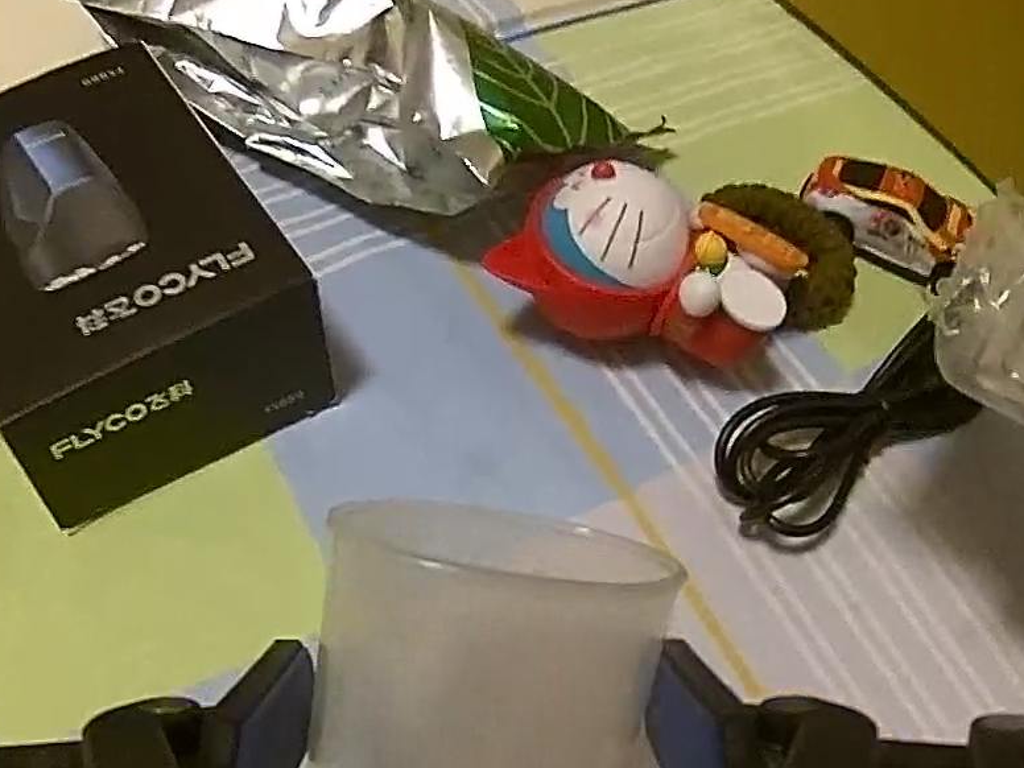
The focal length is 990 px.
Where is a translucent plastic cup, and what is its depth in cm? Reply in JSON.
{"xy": [474, 644], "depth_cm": 12.7}
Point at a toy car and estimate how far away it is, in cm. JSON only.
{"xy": [890, 209], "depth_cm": 26.7}
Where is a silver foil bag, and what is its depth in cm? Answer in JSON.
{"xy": [355, 96], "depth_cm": 27.0}
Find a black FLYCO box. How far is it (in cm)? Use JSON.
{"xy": [131, 301], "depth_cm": 21.0}
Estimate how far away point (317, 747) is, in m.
0.139
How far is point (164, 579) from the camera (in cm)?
22.0
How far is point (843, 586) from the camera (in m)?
0.223
